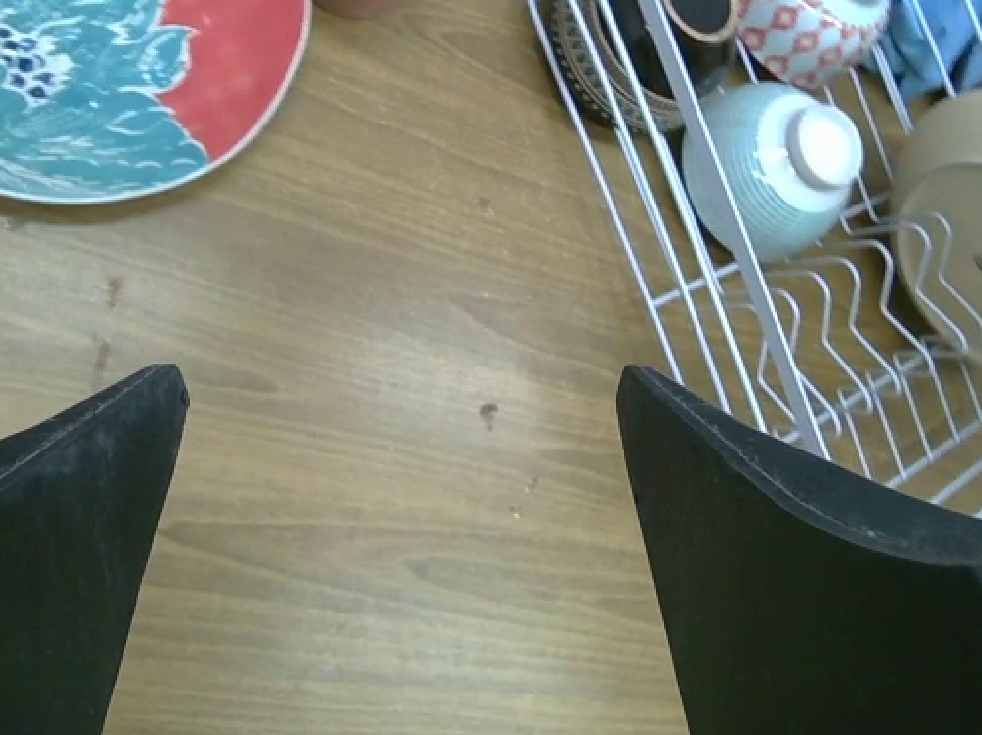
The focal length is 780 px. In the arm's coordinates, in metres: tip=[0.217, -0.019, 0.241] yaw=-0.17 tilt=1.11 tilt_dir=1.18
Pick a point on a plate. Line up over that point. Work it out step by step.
Plate: at (977, 164)
Spot straight below the gripper: (221, 410)
Gap right in the picture ~ 0.384 m
Gap up in the picture ~ 0.134 m
Picture right, in the arm's axes = (cos(yaw), sin(yaw)) = (cos(-0.17), sin(-0.17)) = (0.986, -0.169)
Picture up, in the arm's axes = (-sin(yaw), cos(yaw)) = (0.169, 0.986)
Move = gap right * picture right + gap up * picture up = 0.384 * (0.986, -0.169) + 0.134 * (0.169, 0.986) = (0.401, 0.067) m
Target = tip + move = (0.217, -0.019) + (0.401, 0.067) = (0.618, 0.048) m
Length of the move = sqrt(0.401**2 + 0.067**2) = 0.407 m
Already lined up (within 0.02 m)? 0.407 >= 0.02, so no
